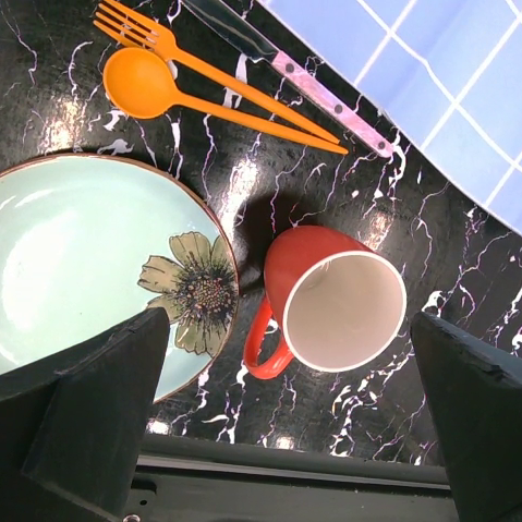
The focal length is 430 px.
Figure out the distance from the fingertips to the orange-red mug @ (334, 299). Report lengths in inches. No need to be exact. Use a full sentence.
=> Measured at the fingertips, my distance to the orange-red mug @ (334, 299) is 7 inches.
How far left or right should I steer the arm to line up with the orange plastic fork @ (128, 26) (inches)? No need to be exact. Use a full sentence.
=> Relative to the jaws, the side-to-side position of the orange plastic fork @ (128, 26) is 4 inches to the left.
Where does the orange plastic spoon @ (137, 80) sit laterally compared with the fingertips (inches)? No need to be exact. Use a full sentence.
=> Lining my fingers up with the orange plastic spoon @ (137, 80) takes a sideways move of 4 inches to the left.
